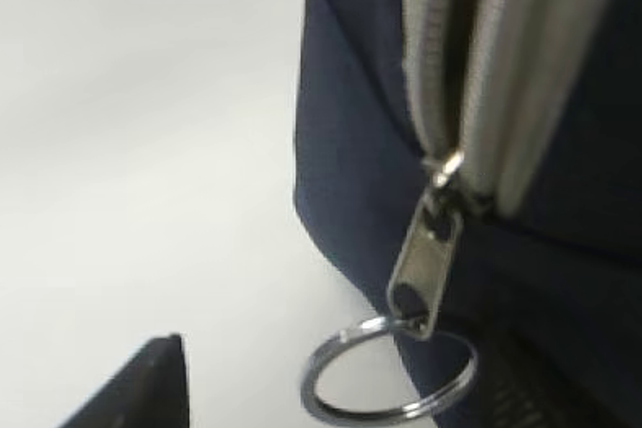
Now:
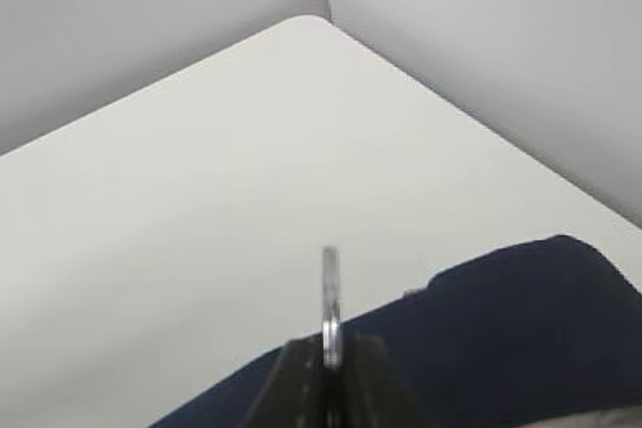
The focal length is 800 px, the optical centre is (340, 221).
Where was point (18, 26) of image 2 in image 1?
out of view
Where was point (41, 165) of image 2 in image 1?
out of view
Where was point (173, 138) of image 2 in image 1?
out of view
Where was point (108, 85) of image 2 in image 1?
out of view
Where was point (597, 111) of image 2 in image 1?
out of view
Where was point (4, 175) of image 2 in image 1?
out of view
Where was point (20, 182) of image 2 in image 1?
out of view
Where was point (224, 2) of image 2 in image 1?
out of view
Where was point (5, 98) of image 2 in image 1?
out of view
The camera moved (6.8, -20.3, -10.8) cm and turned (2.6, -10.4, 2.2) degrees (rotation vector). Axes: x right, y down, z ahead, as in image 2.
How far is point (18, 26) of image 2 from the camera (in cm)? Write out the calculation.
Same point in image 1: out of view, so can't triangulate
Estimated depth ~ 68.7 cm
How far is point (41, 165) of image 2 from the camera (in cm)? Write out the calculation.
Same point in image 1: out of view, so can't triangulate
Estimated depth ~ 70.4 cm
